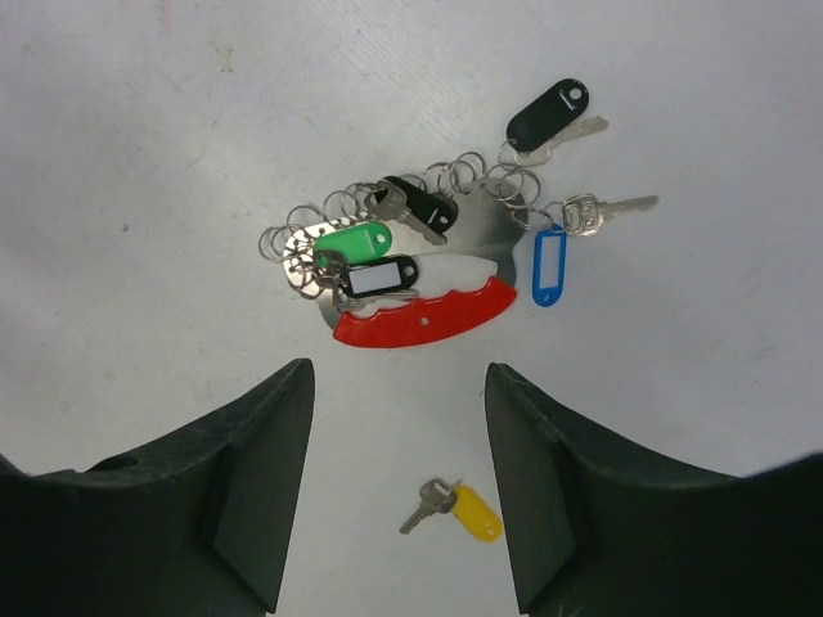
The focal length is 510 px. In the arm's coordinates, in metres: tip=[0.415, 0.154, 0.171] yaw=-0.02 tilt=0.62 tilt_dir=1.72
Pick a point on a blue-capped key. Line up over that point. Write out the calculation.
Blue-capped key: pixel (549, 241)
Going straight down, the gripper lands at: (436, 268)
Offset right in the image ≈ 0.067 m
Offset up in the image ≈ 0.018 m
Image right, in the arm's axes = (cos(yaw), sin(yaw)) = (cos(-0.02), sin(-0.02)) = (1.000, -0.020)
Image up, in the arm's axes = (-sin(yaw), cos(yaw)) = (0.020, 1.000)
Move = offset right × image right + offset up × image up = 0.067 × (1.000, -0.020) + 0.018 × (0.020, 1.000) = (0.067, 0.017) m
Target = tip + move = (0.415, 0.154) + (0.067, 0.017) = (0.482, 0.171) m
Length of the move = √(0.067² + 0.017²) = 0.069 m
Lined up before moving (within 0.02 m)? 0.069 ≥ 0.02, so no
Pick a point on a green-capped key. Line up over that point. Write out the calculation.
Green-capped key: pixel (364, 243)
Going straight down, the gripper lands at: (436, 268)
Offset right in the image ≈ -0.042 m
Offset up in the image ≈ 0.015 m
Image right, in the arm's axes = (cos(yaw), sin(yaw)) = (cos(-0.02), sin(-0.02)) = (1.000, -0.020)
Image up, in the arm's axes = (-sin(yaw), cos(yaw)) = (0.020, 1.000)
Move = offset right × image right + offset up × image up = -0.042 × (1.000, -0.020) + 0.015 × (0.020, 1.000) = (-0.042, 0.016) m
Target = tip + move = (0.415, 0.154) + (-0.042, 0.016) = (0.373, 0.170) m
Length of the move = √((-0.042)² + 0.016²) = 0.045 m
Lined up before moving (within 0.02 m)? 0.045 ≥ 0.02, so no
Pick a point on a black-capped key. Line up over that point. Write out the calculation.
Black-capped key: pixel (563, 102)
Going straight down, the gripper lands at: (436, 268)
Offset right in the image ≈ 0.068 m
Offset up in the image ≈ 0.094 m
Image right, in the arm's axes = (cos(yaw), sin(yaw)) = (cos(-0.02), sin(-0.02)) = (1.000, -0.020)
Image up, in the arm's axes = (-sin(yaw), cos(yaw)) = (0.020, 1.000)
Move = offset right × image right + offset up × image up = 0.068 × (1.000, -0.020) + 0.094 × (0.020, 1.000) = (0.070, 0.093) m
Target = tip + move = (0.415, 0.154) + (0.070, 0.093) = (0.485, 0.247) m
Length of the move = √(0.070² + 0.093²) = 0.116 m
Lined up before moving (within 0.02 m)? 0.116 ≥ 0.02, so no
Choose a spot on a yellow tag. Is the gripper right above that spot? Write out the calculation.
Yellow tag: pixel (470, 510)
Going straight down, the gripper lands at: (436, 268)
Offset right in the image ≈ 0.027 m
Offset up in the image ≈ -0.168 m
Image right, in the arm's axes = (cos(yaw), sin(yaw)) = (cos(-0.02), sin(-0.02)) = (1.000, -0.020)
Image up, in the arm's axes = (-sin(yaw), cos(yaw)) = (0.020, 1.000)
Move = offset right × image right + offset up × image up = 0.027 × (1.000, -0.020) + (-0.168) × (0.020, 1.000) = (0.024, -0.169) m
Target = tip + move = (0.415, 0.154) + (0.024, -0.169) = (0.439, -0.015) m
Length of the move = √(0.024² + (-0.169)²) = 0.171 m
Lined up (within 0.02 m)? 0.171 ≥ 0.02, so no
